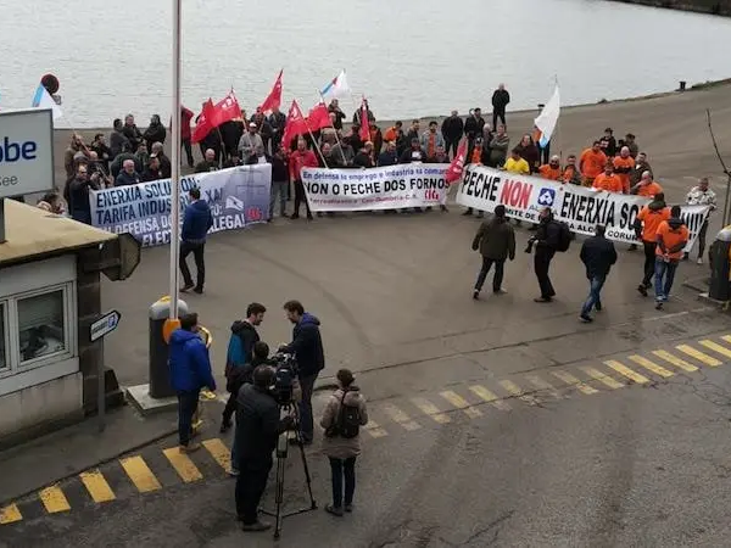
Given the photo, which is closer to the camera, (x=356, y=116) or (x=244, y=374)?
(x=244, y=374)

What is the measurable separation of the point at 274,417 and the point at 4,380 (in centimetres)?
352

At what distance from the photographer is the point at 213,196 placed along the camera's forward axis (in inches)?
801

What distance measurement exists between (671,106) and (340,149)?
78.8ft

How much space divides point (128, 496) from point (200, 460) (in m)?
1.06

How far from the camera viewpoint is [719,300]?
59.2 feet

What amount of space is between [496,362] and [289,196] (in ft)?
30.6

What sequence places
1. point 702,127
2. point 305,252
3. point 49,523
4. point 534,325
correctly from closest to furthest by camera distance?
point 49,523
point 534,325
point 305,252
point 702,127

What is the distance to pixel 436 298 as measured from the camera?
17.5m

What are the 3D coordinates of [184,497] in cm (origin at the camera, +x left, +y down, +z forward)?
(186, 229, 1052)

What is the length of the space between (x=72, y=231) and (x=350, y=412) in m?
4.02

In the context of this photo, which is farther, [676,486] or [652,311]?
[652,311]

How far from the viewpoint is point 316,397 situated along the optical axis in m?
13.2

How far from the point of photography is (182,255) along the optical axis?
1676 cm

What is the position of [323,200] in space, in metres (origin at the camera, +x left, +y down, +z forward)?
(0.91, -1.60, 22.41)

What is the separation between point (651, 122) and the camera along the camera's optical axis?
3895cm

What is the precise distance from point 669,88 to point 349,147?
45.0m

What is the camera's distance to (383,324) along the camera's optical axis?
16077 millimetres

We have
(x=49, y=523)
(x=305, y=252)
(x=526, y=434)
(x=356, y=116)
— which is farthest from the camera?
(x=356, y=116)

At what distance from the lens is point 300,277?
1800 centimetres

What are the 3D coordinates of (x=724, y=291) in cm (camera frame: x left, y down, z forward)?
(-606, 30, 1793)

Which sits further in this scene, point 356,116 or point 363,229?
point 356,116

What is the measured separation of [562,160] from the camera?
30888 millimetres
